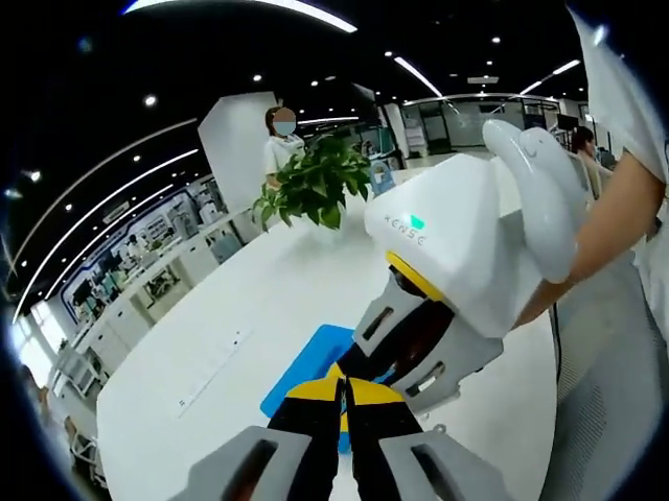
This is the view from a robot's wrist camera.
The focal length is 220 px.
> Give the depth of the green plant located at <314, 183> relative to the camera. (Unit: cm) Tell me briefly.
Estimated at 54.9 cm.
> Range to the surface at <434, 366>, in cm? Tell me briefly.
It's 10.6 cm away.
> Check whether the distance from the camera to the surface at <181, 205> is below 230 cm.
no
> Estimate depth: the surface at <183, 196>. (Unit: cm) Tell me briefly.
It's roughly 389.4 cm from the lens.
